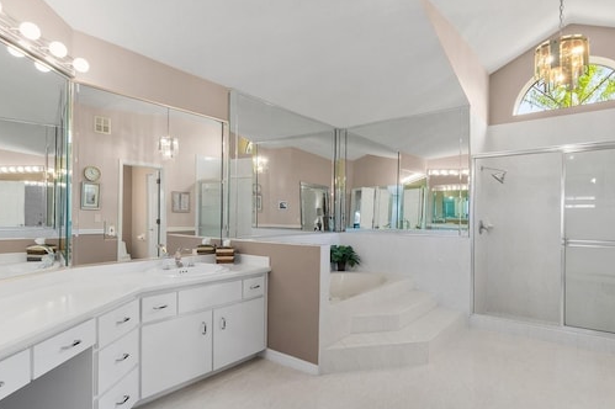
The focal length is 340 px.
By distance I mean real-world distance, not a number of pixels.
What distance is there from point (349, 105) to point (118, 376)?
132 inches

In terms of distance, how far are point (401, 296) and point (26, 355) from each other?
319 centimetres

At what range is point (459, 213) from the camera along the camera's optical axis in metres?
3.81

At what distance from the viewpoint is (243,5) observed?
2.42 metres

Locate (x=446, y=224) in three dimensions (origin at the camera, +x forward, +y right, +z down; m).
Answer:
(3.88, 1.61, 0.24)

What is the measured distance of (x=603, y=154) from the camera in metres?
3.41

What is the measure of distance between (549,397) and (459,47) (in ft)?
10.5

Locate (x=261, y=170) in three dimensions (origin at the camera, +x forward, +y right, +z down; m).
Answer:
(3.73, -0.48, -0.36)

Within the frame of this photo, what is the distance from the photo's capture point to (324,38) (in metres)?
2.87

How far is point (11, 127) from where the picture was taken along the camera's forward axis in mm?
1822

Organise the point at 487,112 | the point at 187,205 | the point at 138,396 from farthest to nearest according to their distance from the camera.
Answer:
the point at 487,112
the point at 187,205
the point at 138,396

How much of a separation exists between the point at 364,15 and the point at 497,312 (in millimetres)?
3617

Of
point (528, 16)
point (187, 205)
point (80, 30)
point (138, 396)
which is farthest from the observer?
point (528, 16)

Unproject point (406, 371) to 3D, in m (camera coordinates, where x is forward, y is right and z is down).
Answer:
(2.60, 0.77, 1.31)

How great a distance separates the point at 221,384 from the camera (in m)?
2.38

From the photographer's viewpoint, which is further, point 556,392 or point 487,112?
point 487,112

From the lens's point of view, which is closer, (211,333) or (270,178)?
(211,333)

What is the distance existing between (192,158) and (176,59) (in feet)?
2.55

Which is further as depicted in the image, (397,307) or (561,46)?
(397,307)

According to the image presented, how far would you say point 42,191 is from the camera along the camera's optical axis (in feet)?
6.53

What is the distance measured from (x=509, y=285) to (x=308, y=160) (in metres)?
2.91

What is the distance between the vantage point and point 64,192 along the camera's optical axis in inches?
85.7

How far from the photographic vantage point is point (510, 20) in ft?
11.5
